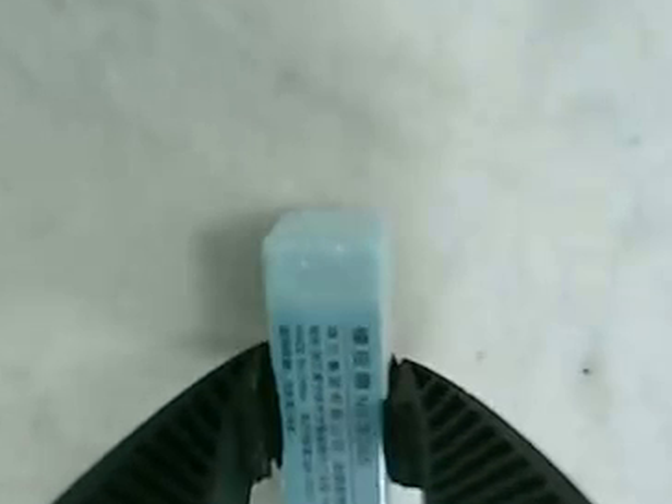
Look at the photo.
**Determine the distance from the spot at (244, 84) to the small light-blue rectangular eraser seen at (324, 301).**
3.4 cm

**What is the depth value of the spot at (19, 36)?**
12.0 cm

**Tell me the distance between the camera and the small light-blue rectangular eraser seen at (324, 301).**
11.5 cm

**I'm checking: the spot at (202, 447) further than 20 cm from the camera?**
no

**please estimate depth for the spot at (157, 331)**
13.1 cm

